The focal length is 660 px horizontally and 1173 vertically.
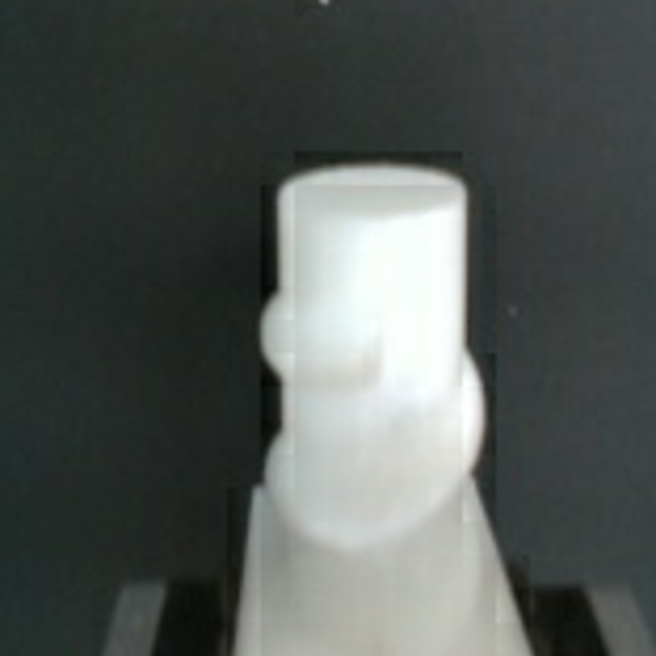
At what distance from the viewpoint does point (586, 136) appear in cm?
9.8

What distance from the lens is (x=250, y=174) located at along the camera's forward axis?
0.330 feet

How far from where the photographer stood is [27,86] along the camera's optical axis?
100 mm

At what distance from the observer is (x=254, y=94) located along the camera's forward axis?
0.325ft

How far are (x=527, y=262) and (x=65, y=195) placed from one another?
0.071m

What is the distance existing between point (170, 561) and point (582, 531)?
2.60 inches

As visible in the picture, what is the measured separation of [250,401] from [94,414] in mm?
25

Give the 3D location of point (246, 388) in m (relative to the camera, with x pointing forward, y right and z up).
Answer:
(0.105, -0.013, -0.005)

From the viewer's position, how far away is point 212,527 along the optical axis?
4.27 inches

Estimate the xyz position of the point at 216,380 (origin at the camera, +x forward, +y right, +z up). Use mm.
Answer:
(105, -18, -5)

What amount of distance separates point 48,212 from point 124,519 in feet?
0.098

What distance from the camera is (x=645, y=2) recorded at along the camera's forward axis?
9.5cm

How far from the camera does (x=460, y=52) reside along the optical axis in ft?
0.319

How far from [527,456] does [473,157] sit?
2.8cm

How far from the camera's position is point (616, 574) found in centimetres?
10.7

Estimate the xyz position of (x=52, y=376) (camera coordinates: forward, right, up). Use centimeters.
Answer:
(10.6, -4.4, -0.4)

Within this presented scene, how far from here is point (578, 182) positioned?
99mm
